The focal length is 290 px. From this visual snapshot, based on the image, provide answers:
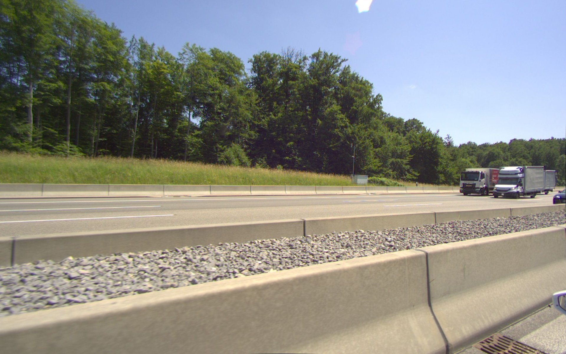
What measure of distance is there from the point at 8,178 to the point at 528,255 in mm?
28257

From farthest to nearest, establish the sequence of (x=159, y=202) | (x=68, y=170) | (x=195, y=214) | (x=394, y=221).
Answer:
(x=68, y=170) → (x=159, y=202) → (x=195, y=214) → (x=394, y=221)

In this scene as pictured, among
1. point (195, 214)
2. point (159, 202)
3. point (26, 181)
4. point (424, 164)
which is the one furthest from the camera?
point (424, 164)

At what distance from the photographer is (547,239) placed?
420 cm

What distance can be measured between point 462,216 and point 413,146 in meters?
65.6

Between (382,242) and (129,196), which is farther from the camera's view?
(129,196)

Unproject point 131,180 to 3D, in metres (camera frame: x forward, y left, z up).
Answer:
(24.17, 12.84, -0.12)

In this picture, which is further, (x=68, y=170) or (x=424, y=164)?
(x=424, y=164)

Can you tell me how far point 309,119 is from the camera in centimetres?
6254

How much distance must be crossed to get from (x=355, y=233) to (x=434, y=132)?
7175 centimetres

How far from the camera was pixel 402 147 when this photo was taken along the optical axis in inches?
2523

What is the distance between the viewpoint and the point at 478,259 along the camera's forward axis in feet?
10.3

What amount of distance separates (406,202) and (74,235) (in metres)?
17.3

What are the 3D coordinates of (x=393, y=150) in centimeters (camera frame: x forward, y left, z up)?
(6252, -2343, 600)

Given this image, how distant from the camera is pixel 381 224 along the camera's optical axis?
5550mm

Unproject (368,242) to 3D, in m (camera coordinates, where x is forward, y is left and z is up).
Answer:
(4.04, -1.16, -0.85)

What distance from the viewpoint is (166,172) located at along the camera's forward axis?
2684 centimetres

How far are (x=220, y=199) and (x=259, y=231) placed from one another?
13.8 metres

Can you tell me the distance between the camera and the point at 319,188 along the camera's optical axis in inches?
1149

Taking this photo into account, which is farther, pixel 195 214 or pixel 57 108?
pixel 57 108

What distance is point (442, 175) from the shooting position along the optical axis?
6504 cm

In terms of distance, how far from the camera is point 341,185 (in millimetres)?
30687

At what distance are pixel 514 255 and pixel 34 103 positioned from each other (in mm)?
59685
